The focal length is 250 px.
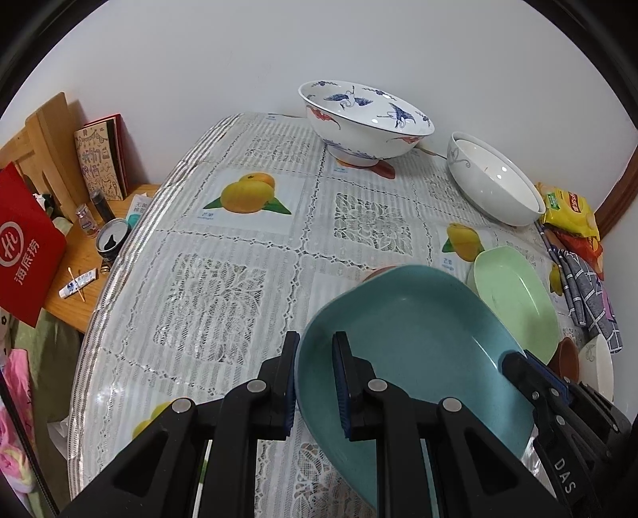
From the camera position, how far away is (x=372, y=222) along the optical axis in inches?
9.61

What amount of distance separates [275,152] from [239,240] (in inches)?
6.03

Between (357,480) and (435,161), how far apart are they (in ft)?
1.474

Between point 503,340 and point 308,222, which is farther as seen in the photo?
point 308,222

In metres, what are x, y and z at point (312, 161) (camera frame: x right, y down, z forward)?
(-0.004, -0.146, 0.288)

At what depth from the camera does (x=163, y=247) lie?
0.193 m

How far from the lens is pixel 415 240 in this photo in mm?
239

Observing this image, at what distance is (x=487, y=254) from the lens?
0.716 ft

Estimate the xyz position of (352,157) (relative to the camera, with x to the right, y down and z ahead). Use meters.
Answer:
(0.047, -0.153, 0.284)

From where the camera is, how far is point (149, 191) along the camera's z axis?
46.0 centimetres

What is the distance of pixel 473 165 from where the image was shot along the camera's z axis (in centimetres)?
24.8

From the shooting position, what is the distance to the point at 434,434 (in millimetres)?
62

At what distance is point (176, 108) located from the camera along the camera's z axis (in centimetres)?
33.8

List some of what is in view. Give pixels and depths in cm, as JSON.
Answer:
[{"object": "teal square plate", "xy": [414, 343], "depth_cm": 14.8}]

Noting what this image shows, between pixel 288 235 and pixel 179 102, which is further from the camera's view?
pixel 179 102

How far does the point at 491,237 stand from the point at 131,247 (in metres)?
0.420

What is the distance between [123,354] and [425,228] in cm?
31.5

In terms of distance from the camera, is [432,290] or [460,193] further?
[460,193]
